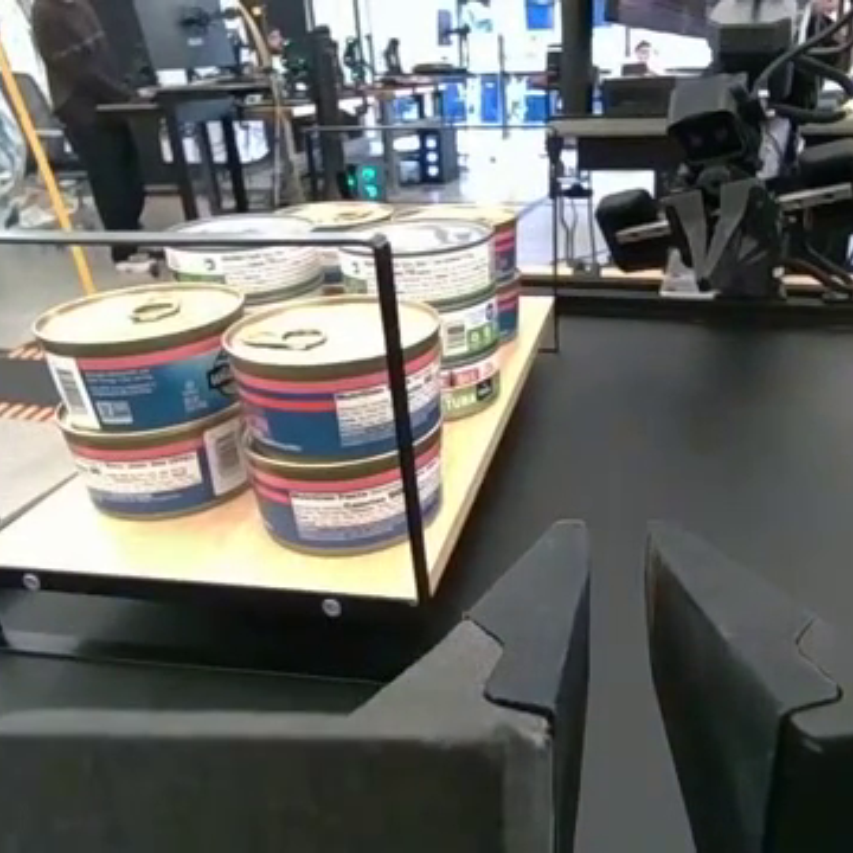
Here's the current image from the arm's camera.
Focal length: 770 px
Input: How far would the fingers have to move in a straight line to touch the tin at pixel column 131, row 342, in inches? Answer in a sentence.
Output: The tin at pixel column 131, row 342 is 10.7 inches away.
